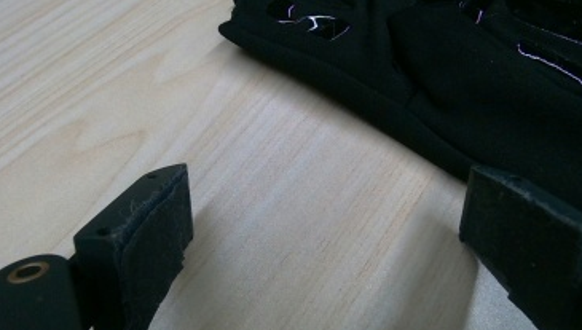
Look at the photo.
**Question:** Tell me: point x=196, y=39 or point x=370, y=203, which is nearer the camera?
**Answer:** Point x=370, y=203.

**Question:** Would you say point x=574, y=157 lies more than 61 mm from where the camera is? Yes or no?
**Answer:** Yes.

**Question:** Could you tell me how far apart point x=308, y=102 and point x=306, y=78 really are?
**Answer:** 9 mm.

